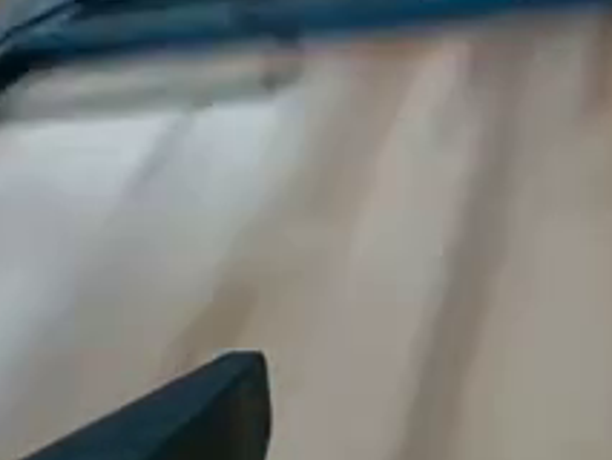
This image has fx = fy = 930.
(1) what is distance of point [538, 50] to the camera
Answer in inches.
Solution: 17.5 inches
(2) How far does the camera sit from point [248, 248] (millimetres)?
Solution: 406 millimetres
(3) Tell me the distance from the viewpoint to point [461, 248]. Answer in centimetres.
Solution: 36.0 centimetres
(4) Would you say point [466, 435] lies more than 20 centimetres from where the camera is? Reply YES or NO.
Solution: YES
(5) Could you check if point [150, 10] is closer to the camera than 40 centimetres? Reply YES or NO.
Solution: NO
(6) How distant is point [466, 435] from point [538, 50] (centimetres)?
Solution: 22.4 centimetres
